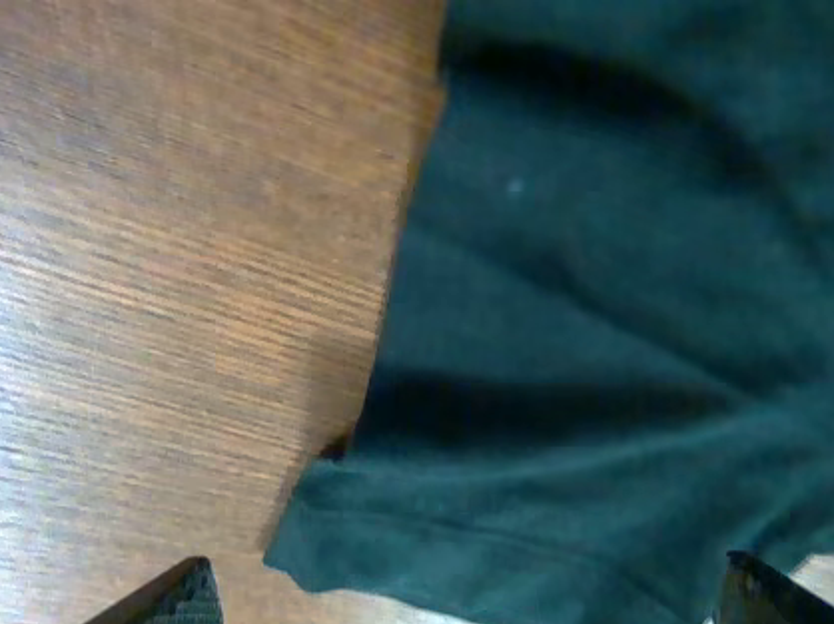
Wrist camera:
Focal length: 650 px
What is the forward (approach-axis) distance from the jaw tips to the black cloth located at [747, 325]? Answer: 0.069 m
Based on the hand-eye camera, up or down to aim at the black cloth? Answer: up
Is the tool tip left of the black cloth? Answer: yes
